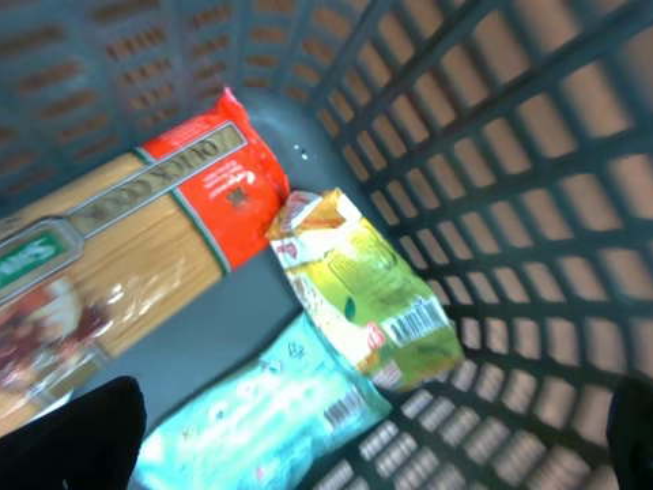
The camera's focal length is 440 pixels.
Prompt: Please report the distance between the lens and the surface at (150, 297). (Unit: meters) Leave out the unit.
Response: 0.240

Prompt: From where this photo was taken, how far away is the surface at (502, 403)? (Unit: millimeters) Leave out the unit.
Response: 231

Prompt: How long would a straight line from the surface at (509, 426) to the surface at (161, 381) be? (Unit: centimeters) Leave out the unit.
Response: 19.7

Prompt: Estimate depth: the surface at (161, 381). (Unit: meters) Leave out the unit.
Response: 0.268

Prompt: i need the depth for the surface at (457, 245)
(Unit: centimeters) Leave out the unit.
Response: 25.3

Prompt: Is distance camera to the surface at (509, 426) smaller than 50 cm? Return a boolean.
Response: true

